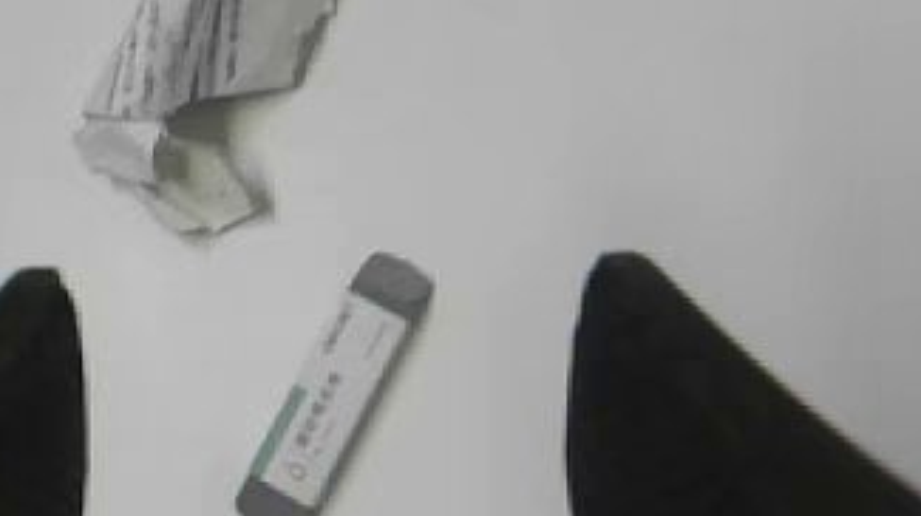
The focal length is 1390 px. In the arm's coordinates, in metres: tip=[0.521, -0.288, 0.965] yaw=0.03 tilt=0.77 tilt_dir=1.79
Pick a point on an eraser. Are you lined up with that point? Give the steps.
Eraser: at (315, 429)
Spot straight below the gripper: (469, 473)
Offset right in the image ≈ -0.032 m
Offset up in the image ≈ 0.009 m
Image right, in the arm's axes = (cos(yaw), sin(yaw)) = (cos(0.03), sin(0.03)) = (1.000, 0.030)
Image up, in the arm's axes = (-sin(yaw), cos(yaw)) = (-0.030, 1.000)
Move = offset right · image right + offset up · image up = -0.032 · (1.000, 0.030) + 0.009 · (-0.030, 1.000) = (-0.032, 0.008) m
New position = tip + move = (0.521, -0.288) + (-0.032, 0.008) = (0.489, -0.280) m
Distance to move = √((-0.032)² + 0.008²) = 0.033 m
Lined up (within 0.02 m)? 0.033 ≥ 0.02, so no
